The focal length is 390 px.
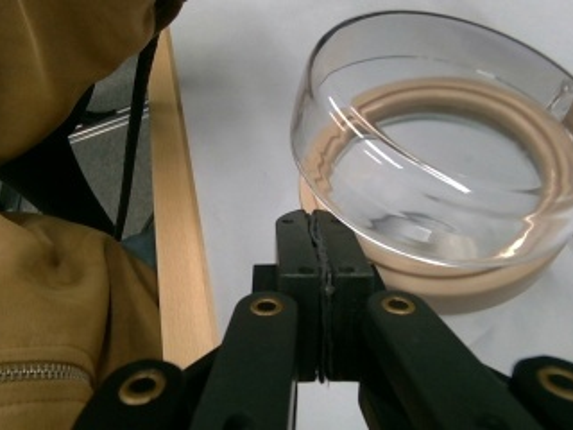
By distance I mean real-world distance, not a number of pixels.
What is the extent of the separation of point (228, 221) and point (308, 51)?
0.153 metres

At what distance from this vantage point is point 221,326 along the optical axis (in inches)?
7.90

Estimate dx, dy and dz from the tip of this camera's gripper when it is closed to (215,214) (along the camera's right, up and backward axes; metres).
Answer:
(-0.049, 0.007, -0.124)

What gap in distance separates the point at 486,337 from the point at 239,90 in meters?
0.224

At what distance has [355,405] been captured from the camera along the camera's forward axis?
0.172 meters

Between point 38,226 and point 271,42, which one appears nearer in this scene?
point 38,226

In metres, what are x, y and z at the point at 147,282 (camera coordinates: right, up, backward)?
(-0.093, -0.045, -0.257)

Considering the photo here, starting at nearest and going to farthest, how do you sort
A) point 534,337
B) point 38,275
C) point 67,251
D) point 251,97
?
point 534,337 → point 38,275 → point 67,251 → point 251,97

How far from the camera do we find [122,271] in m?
0.256

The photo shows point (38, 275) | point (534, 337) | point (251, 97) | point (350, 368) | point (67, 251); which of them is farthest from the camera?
point (251, 97)

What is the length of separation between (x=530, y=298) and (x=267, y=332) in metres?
0.165

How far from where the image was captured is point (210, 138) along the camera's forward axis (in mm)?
269

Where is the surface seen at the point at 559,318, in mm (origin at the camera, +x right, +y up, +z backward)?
(120, -45, -173)

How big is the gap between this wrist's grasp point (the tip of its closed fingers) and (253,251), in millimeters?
111

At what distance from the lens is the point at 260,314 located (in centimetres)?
6.8

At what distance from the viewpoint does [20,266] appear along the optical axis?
203 millimetres

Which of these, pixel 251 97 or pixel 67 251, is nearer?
pixel 67 251

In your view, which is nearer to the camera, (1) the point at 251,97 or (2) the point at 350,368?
(2) the point at 350,368

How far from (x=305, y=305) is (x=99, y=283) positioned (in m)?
0.194

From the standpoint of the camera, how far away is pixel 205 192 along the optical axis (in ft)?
0.809

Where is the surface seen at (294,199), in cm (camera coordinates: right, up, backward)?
(0.5, 0.9, -23.3)

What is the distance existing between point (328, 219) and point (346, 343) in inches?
1.40

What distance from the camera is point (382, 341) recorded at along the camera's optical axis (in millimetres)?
63

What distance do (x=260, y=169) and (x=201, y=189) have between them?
40mm

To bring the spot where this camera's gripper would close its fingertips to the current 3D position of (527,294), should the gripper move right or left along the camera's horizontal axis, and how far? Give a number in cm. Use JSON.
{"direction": "right", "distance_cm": 10.5}

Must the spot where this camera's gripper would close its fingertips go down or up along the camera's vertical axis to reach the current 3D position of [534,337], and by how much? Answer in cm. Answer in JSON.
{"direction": "down", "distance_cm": 4.7}

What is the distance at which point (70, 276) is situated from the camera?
230 millimetres
